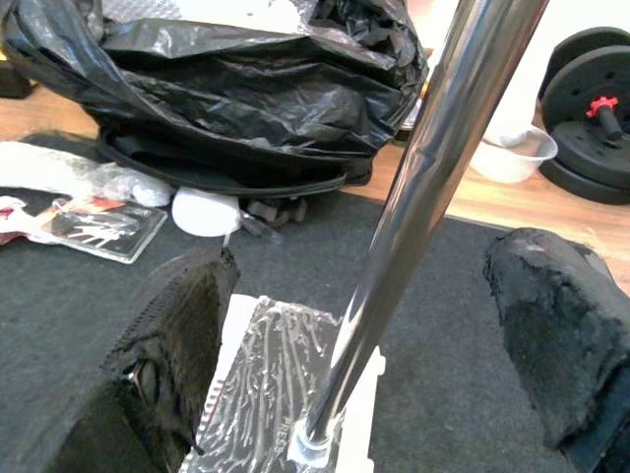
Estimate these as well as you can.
camera-to-pole at (424,197) distance - 10.5 cm
camera-to-surface at (68,257) distance - 47.0 cm
camera-to-surface at (469,375) distance - 41.1 cm
